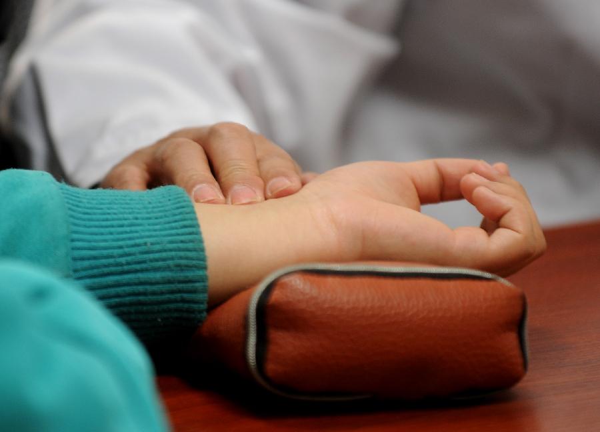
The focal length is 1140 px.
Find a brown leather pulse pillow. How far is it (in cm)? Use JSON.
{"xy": [372, 333], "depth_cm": 52.7}
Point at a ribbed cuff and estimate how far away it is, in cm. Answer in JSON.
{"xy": [140, 257], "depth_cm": 57.4}
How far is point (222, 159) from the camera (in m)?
0.69
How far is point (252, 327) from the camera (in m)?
0.53
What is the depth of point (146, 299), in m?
0.57
